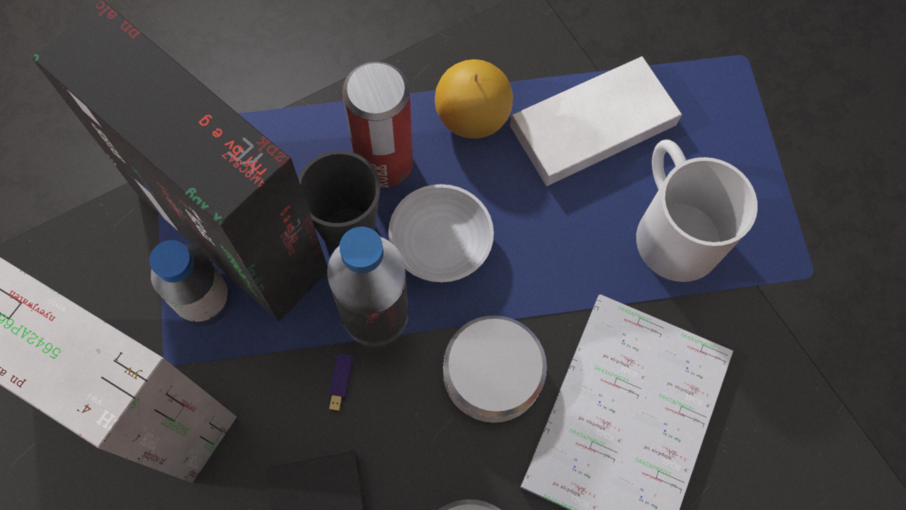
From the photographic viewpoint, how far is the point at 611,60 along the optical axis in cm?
178.2

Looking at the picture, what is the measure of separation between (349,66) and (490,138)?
3.352 feet

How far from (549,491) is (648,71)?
0.40 metres

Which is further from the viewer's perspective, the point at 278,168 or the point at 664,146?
the point at 664,146

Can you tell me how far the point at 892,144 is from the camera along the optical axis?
5.677 ft

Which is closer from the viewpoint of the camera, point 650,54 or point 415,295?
point 415,295

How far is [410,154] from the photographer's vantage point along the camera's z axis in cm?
76.3

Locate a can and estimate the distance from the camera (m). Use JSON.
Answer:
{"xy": [494, 368], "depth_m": 0.699}

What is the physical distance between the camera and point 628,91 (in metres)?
0.81

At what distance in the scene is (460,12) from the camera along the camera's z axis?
1.81 metres

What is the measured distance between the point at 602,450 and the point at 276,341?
0.29 metres

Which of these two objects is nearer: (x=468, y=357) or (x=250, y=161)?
(x=250, y=161)

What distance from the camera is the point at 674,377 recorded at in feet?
2.38

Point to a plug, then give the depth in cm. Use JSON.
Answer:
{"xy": [340, 380], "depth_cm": 71.8}

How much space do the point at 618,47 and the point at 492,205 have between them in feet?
3.69

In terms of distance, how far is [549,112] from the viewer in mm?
796

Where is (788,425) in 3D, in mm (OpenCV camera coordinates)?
(283, 144, 724)

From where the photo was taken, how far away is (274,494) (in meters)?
0.66

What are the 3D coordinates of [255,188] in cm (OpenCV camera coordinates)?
(-12.5, -4.2, 54.4)
